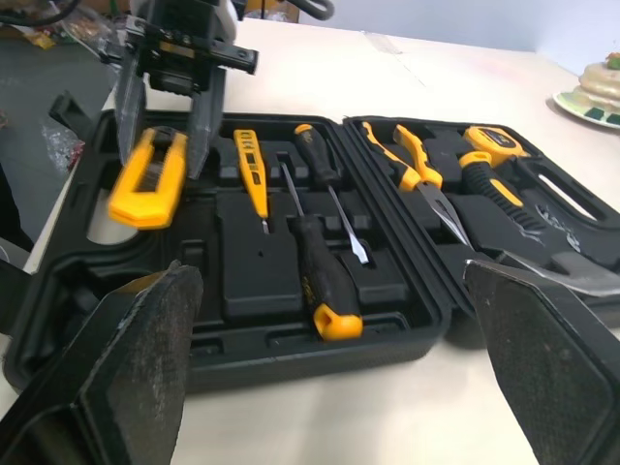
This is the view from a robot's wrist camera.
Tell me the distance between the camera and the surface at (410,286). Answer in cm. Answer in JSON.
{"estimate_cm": 21.0}

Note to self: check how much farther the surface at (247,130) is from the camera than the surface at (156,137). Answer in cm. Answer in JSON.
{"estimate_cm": 9.2}

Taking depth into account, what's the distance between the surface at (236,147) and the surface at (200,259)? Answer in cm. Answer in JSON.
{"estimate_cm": 11.1}

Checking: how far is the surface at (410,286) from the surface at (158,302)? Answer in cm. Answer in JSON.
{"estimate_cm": 16.2}

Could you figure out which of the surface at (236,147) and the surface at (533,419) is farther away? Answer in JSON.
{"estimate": "surface at (236,147)"}

